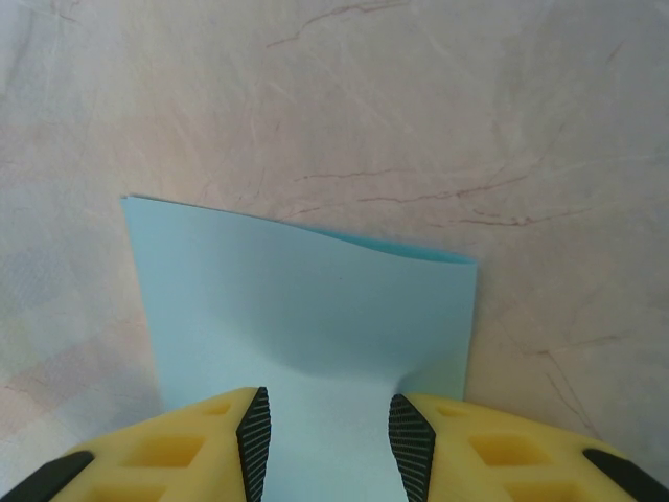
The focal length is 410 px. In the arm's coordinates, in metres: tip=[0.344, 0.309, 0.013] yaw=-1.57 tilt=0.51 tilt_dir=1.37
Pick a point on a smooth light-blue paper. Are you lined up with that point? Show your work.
Smooth light-blue paper: at (338, 321)
Spot straight below the gripper: (347, 393)
Offset right in the picture ≈ -0.002 m
Offset up in the picture ≈ 0.019 m
Picture right, in the arm's axes = (cos(yaw), sin(yaw)) = (cos(-1.57), sin(-1.57)) = (0.001, -1.000)
Picture up, in the arm's axes = (-sin(yaw), cos(yaw)) = (1.000, 0.001)
Move = offset right * picture right + offset up * picture up = -0.002 * (0.001, -1.000) + 0.019 * (1.000, 0.001) = (0.019, 0.002) m
Target = tip + move = (0.344, 0.309) + (0.019, 0.002) = (0.363, 0.311) m
Distance to move = sqrt(0.019^2 + 0.002^2) = 0.019 m
Lined up (within 0.02 m)? 0.019 < 0.02, so yes
